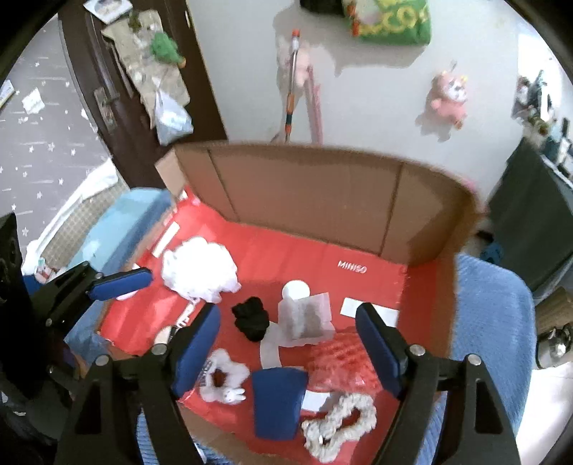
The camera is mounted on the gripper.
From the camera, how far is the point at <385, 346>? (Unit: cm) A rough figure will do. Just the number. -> 7
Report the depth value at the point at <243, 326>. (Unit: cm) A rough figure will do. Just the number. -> 20
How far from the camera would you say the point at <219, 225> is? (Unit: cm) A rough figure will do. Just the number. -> 33
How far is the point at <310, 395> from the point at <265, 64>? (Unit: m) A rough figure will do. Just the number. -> 1.34
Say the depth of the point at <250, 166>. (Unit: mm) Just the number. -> 228
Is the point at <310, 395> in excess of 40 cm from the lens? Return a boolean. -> False
